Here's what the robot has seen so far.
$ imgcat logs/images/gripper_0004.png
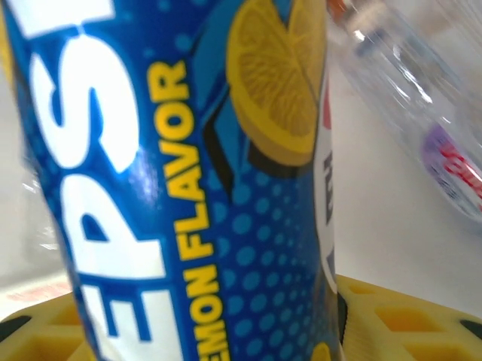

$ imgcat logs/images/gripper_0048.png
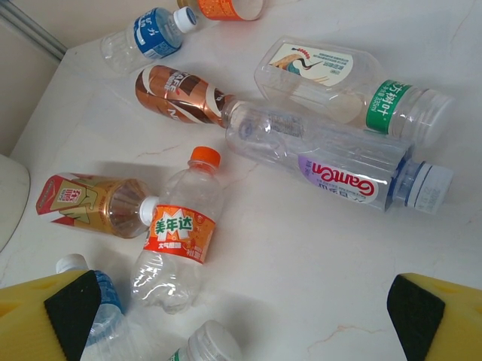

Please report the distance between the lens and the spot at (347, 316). 21.5cm
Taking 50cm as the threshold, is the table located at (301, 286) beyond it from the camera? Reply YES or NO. NO
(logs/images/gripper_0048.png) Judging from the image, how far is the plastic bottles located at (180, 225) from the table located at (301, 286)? 11.1cm
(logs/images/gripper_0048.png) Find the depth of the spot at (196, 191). 27.4cm
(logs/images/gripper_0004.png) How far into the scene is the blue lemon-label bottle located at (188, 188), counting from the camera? 4.6cm
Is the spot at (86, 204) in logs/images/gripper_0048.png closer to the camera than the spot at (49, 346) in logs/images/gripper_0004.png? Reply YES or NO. NO
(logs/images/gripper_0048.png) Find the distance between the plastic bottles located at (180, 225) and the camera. 25.4cm
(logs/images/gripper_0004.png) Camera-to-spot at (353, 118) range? 23.5cm
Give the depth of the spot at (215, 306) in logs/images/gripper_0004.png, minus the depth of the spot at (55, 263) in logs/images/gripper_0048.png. -35.0cm
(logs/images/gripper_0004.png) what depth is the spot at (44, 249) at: 25.0cm
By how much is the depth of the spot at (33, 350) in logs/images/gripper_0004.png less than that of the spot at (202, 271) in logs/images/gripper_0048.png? 23.2cm
